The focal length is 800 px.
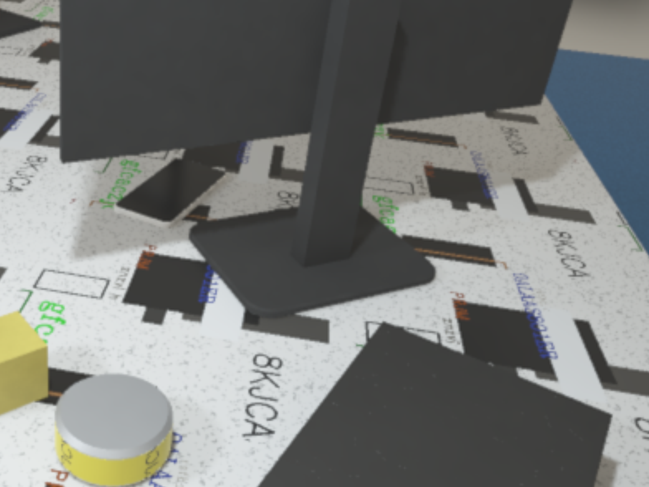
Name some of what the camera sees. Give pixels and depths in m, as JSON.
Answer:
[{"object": "cube", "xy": [2, 363], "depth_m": 0.558}, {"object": "can", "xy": [113, 429], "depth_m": 0.545}]

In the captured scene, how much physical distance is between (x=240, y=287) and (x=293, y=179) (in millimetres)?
270

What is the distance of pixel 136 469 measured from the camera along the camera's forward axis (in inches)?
21.37

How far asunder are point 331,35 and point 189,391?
12.95 inches

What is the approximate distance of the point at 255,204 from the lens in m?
0.93

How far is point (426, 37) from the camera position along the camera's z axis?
2.559ft

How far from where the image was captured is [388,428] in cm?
56.2

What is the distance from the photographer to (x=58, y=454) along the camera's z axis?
0.55 metres

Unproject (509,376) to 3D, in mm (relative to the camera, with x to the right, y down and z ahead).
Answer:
(134, 98, 635)

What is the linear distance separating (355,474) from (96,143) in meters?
0.33

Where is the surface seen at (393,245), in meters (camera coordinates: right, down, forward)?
(0.071, 0.002, 0.879)

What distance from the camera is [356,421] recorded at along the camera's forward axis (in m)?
0.56

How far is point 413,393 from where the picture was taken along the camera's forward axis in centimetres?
59.8

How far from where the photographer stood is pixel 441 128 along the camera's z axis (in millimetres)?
1220
